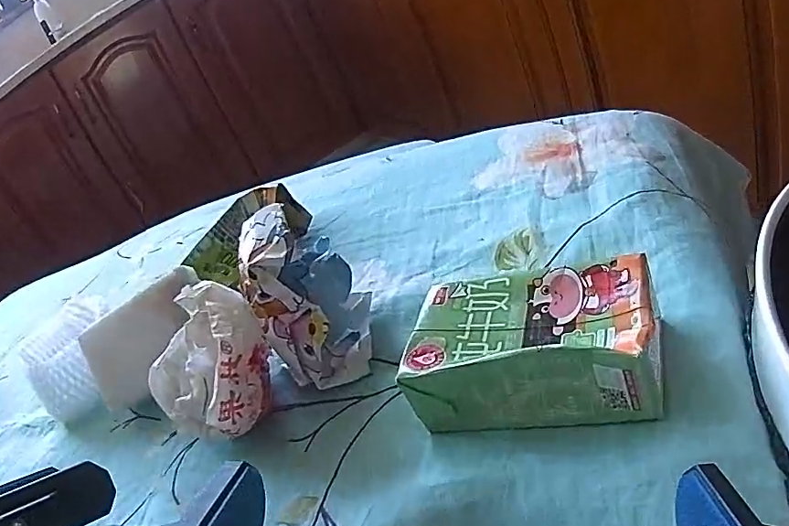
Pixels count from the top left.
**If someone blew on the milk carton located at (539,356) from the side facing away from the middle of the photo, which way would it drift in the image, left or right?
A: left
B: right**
A

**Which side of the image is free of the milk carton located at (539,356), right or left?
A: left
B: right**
A

